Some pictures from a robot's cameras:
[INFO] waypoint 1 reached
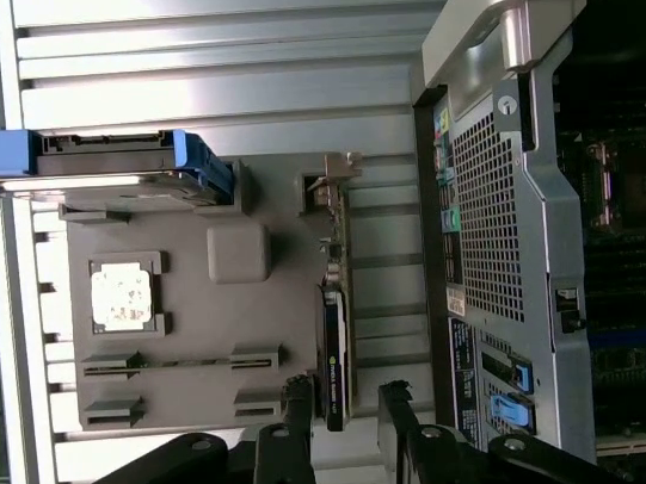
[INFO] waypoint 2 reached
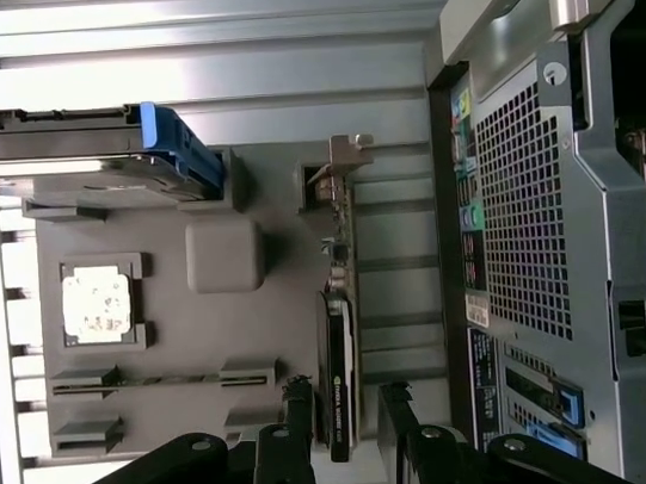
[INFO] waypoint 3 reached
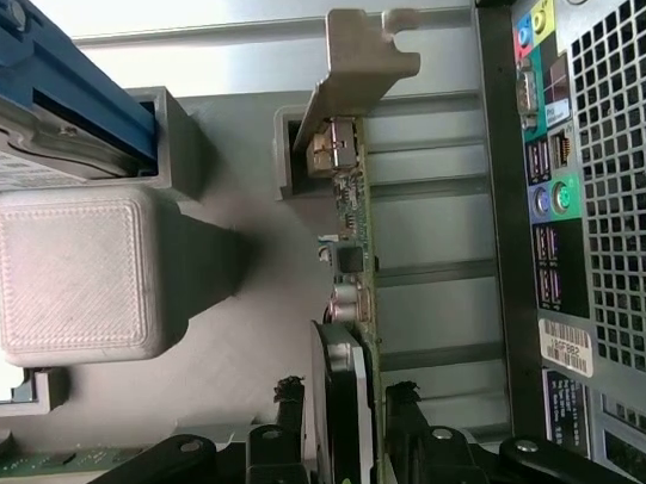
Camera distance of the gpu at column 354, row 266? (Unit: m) approx. 0.143 m
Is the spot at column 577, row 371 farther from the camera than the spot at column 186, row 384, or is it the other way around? the spot at column 186, row 384
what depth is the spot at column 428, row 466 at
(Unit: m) approx. 0.090 m
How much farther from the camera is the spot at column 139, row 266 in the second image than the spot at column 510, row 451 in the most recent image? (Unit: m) 0.208 m
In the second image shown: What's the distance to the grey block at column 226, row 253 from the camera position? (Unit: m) approx. 0.181 m
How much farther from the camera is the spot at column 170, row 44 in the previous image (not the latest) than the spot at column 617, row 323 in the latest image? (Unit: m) 0.176 m
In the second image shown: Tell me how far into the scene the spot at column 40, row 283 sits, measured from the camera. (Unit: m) approx. 0.316 m
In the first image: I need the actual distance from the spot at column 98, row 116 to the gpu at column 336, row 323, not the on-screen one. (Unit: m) approx. 0.250 m
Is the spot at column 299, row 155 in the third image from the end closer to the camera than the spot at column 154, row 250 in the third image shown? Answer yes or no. no
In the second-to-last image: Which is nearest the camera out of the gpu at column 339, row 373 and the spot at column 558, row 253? the spot at column 558, row 253
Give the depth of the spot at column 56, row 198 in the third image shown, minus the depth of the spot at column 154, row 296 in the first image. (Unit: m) -0.281 m
